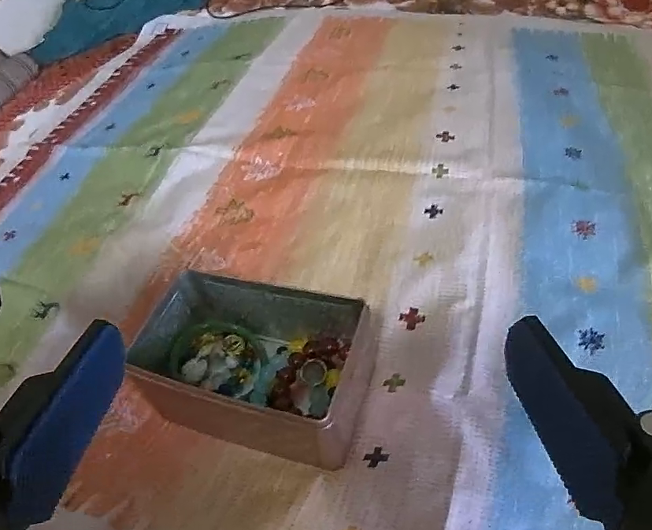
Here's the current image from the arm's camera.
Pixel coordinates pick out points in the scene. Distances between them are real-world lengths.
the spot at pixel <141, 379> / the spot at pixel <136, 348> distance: 24 millimetres
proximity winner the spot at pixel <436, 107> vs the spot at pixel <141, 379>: the spot at pixel <141, 379>
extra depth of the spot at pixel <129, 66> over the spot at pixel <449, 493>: 513 millimetres
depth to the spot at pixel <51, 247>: 468 millimetres
